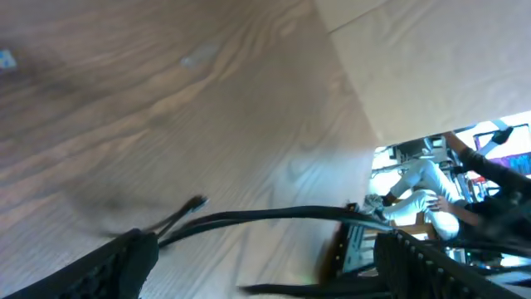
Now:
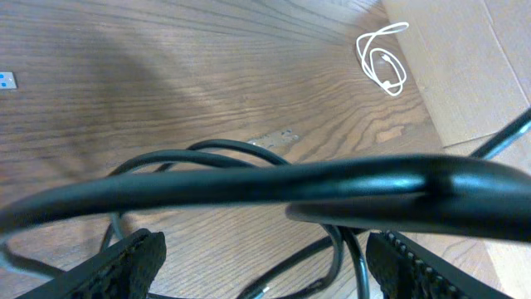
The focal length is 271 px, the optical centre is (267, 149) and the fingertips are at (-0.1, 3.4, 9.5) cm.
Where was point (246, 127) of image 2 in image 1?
[175, 46]
